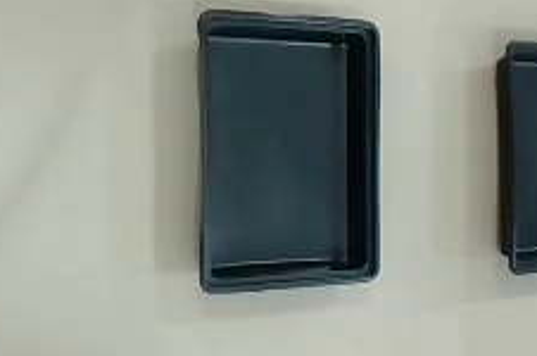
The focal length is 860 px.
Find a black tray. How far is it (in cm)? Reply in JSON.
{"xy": [286, 81], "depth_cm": 60.8}
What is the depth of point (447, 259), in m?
0.687
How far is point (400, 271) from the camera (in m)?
0.671
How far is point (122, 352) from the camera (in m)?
0.588
